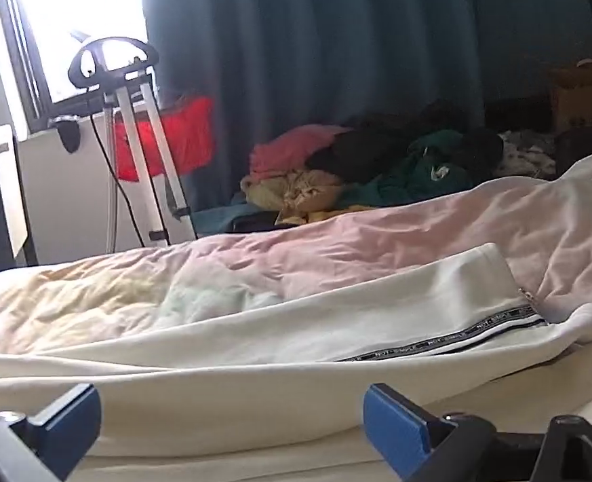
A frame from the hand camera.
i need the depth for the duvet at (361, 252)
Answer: Close to 65.2 cm.
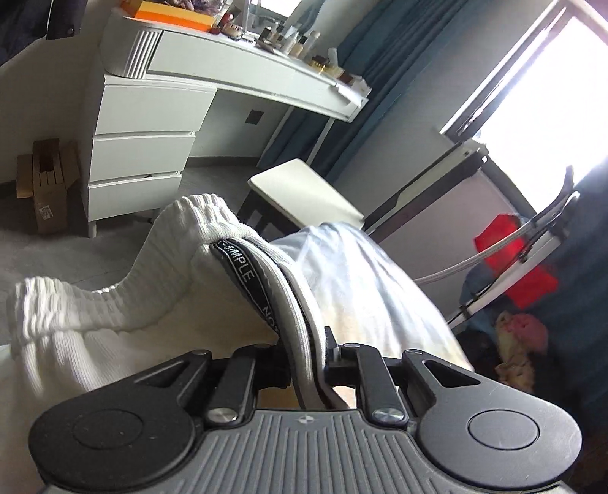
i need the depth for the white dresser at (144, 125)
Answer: Close to 65.4 cm.
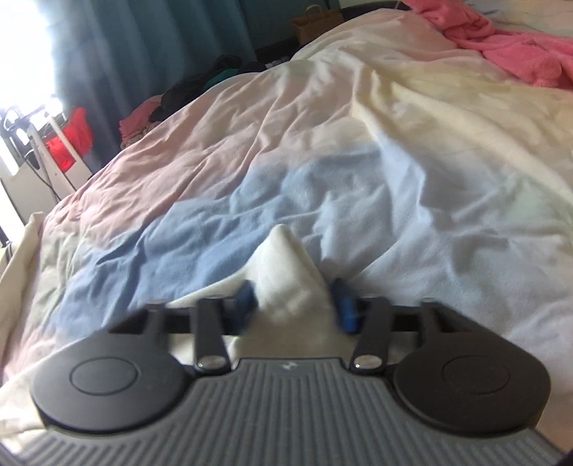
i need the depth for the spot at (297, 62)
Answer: Close to 45.2 cm.
